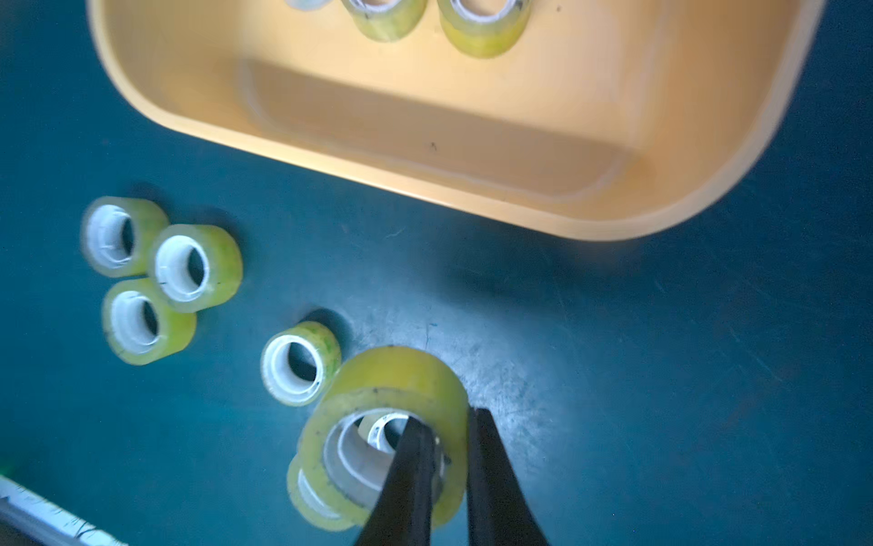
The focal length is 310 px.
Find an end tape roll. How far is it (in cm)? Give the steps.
Location: (134, 344)
Edge pixels: (117, 355), (165, 297)
Apparent size = sqrt((165 - 117)^2 + (355 - 297)^2) = 75 px
Actual size ≈ 4.6 cm
Distance from the camera = focal length * actual size / apparent size = 310 * 4.6 / 75 = 19.0 cm
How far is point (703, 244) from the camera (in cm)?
14.7
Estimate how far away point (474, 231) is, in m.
0.16
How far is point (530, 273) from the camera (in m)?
0.16
